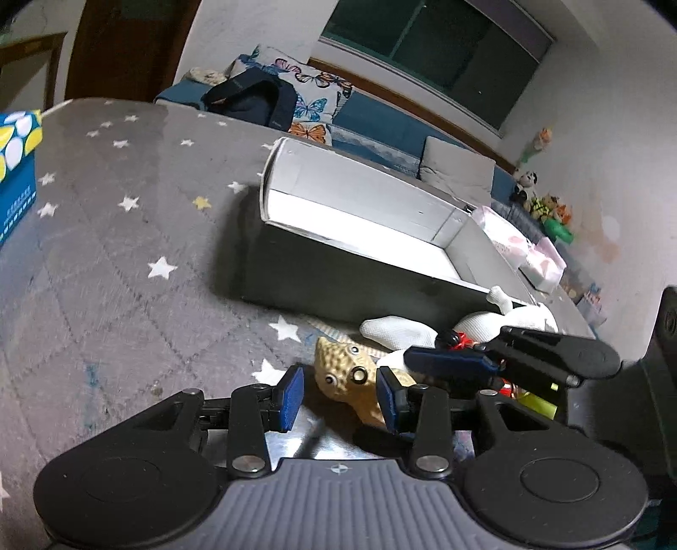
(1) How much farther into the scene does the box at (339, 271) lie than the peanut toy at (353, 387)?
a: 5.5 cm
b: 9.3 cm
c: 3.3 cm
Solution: a
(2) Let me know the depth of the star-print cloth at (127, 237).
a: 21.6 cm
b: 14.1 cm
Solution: a
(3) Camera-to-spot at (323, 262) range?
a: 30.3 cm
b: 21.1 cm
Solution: b
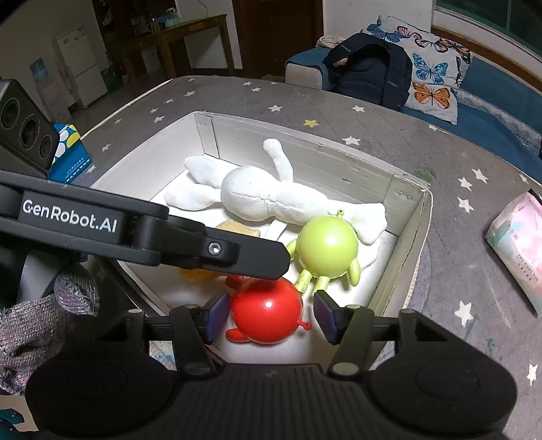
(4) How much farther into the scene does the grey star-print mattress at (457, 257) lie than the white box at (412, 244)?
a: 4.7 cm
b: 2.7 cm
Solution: a
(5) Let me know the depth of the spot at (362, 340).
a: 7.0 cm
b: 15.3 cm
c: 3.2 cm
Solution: a
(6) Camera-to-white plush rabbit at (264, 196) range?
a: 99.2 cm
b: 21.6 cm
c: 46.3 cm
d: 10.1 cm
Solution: b
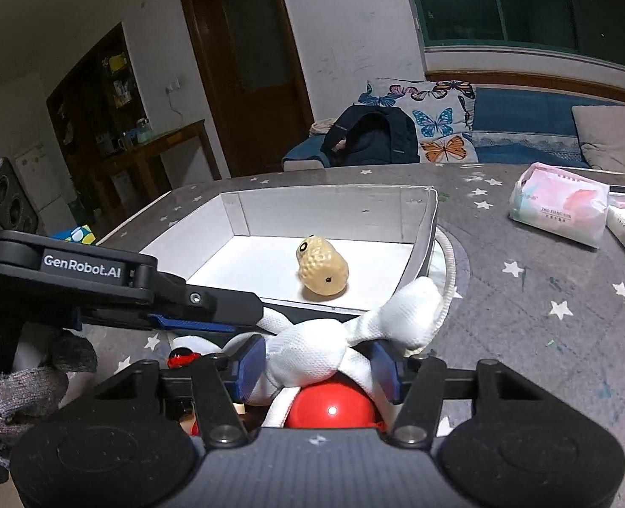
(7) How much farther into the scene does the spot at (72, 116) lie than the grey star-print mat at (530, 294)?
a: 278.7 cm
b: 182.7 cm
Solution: a
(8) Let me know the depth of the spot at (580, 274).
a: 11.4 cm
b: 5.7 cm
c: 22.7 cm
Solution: c
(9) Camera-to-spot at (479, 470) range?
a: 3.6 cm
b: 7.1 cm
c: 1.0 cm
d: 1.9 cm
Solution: a
